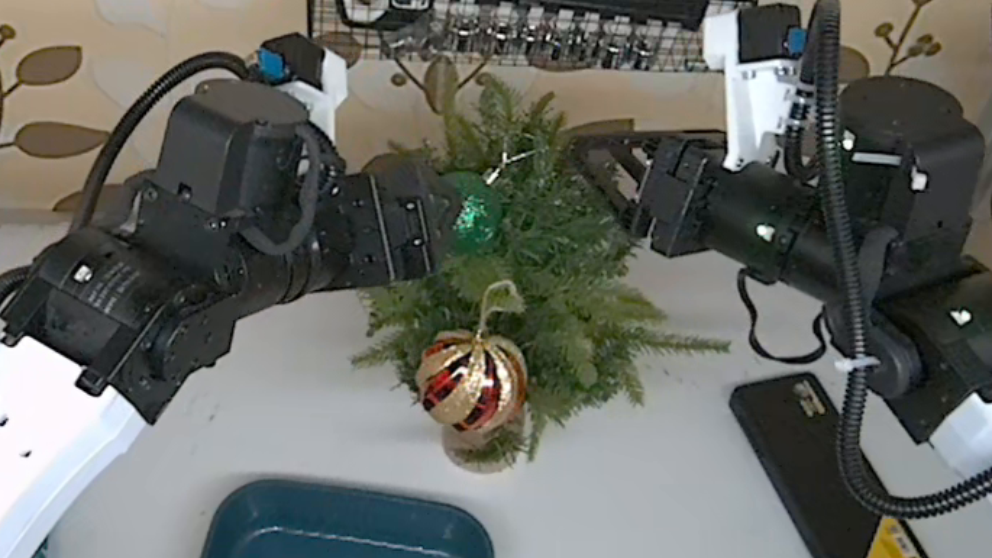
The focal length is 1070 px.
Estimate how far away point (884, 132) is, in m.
0.510
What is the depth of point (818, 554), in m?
0.948
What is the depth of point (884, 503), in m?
0.494
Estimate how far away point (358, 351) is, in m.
0.867
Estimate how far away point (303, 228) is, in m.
0.526
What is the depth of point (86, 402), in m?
0.450
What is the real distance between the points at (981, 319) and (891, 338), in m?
0.041
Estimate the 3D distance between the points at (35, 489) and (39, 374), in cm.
5.0
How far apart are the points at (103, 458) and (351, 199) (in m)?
0.210
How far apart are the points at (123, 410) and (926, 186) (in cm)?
38.6
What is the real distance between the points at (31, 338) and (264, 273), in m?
0.125
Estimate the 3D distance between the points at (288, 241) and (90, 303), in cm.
10.8
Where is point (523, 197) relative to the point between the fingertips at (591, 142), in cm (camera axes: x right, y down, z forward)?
-3.5, 2.8, 6.7
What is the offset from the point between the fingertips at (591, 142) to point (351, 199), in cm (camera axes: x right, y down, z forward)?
-15.5, 4.8, -9.6
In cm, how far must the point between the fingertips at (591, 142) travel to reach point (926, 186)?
23.1
